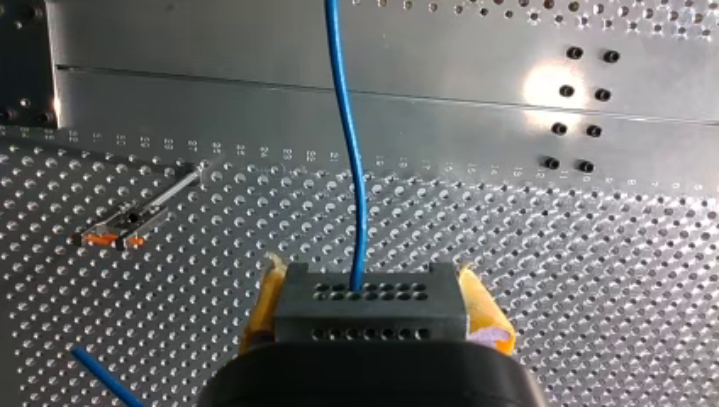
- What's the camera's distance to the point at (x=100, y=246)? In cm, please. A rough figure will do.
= 46
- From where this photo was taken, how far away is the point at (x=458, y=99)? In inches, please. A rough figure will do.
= 17
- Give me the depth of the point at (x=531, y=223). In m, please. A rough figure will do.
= 0.46
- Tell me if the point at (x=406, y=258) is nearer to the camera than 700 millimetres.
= Yes.
